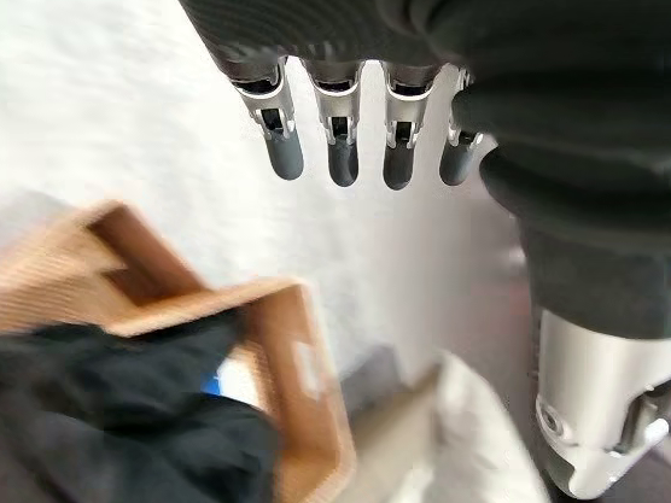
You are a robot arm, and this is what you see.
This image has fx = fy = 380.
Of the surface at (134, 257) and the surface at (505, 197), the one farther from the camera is the surface at (134, 257).
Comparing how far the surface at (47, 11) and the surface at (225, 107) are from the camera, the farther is the surface at (225, 107).
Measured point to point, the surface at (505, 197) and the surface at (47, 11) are 29.3 inches apart.
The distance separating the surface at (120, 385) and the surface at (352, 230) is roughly 28.2 inches.
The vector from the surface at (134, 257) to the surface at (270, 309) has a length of 7.7 inches.
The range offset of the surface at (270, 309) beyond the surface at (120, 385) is 9.6 inches.
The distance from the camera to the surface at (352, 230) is 38.4 inches.
